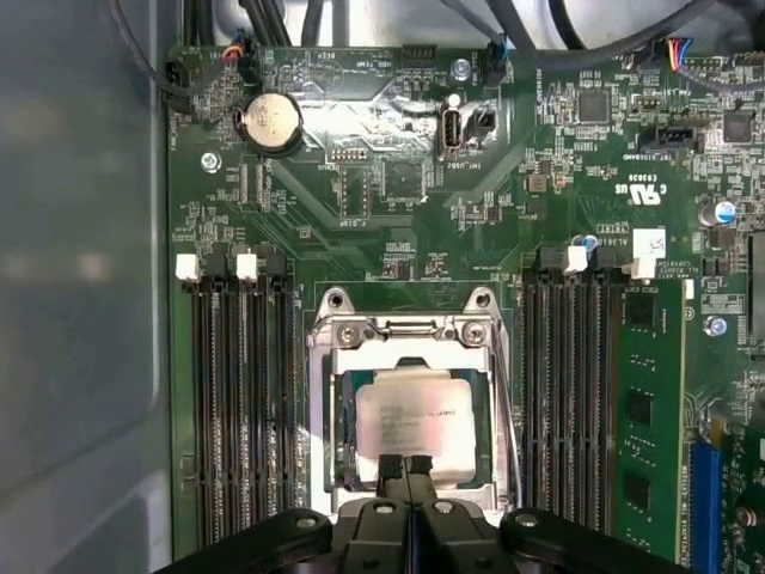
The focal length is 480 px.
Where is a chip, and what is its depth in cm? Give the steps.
Location: (593, 102)
Opposite edges: (594, 91), (594, 122)
Span in pixels = 122 - 91 = 31 px
Physical span: about 1.2 cm
Depth = focal length * physical span / span in pixels = 480 * 1.2 / 31 = 18.6 cm
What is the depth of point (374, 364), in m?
0.174
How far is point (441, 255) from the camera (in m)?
0.181
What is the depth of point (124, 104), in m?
0.151
